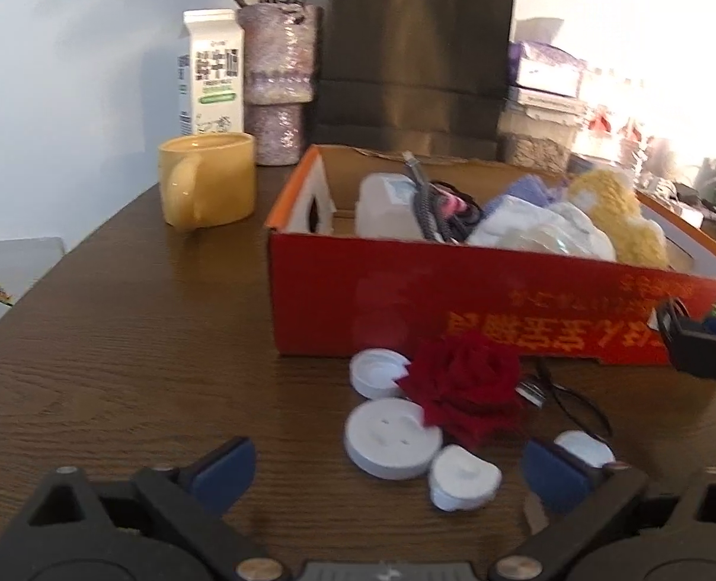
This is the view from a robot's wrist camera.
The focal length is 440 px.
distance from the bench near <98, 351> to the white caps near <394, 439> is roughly 18.4 cm
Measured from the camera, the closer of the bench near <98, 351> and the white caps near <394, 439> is the white caps.
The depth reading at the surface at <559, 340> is 22.8 cm.
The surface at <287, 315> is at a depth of 22.2 cm.
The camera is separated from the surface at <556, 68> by 52.1 cm.
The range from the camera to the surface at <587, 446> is 17.2 cm.
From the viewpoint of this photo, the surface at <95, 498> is 7.1 cm away.
